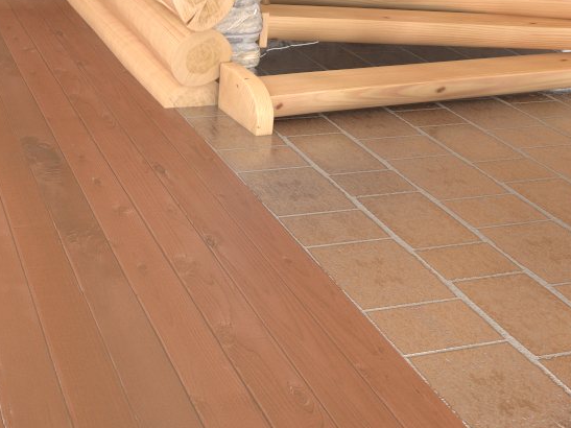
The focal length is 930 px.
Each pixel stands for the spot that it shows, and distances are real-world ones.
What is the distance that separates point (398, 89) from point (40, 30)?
2835 mm

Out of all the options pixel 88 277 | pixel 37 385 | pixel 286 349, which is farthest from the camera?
pixel 88 277

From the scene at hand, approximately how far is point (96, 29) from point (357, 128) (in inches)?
97.3

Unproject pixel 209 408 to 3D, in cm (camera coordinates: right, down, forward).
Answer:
(-23, 59, 282)

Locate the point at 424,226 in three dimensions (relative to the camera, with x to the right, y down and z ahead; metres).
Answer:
(0.61, 0.05, 4.16)

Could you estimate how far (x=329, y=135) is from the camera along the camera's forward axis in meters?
5.13

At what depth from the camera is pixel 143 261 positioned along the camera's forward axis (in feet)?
11.9

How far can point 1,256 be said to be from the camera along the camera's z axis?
3.55m

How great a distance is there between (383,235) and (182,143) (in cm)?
133

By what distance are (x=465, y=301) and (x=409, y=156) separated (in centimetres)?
150

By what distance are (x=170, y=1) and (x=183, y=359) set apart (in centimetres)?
262

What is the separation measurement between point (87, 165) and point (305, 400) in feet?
6.66

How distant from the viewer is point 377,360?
3.15 m

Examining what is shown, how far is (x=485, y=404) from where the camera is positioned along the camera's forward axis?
9.79 ft

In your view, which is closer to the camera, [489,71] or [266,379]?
[266,379]

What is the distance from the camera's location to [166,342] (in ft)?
10.2

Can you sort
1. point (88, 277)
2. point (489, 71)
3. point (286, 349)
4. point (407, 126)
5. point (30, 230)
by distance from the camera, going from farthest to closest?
point (489, 71)
point (407, 126)
point (30, 230)
point (88, 277)
point (286, 349)

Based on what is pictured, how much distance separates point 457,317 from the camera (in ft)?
11.3

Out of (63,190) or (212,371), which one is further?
(63,190)

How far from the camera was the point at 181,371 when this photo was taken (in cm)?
298

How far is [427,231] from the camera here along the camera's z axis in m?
4.11

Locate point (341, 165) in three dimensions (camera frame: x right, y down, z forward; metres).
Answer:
(0.28, -0.25, 4.74)

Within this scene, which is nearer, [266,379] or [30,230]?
[266,379]
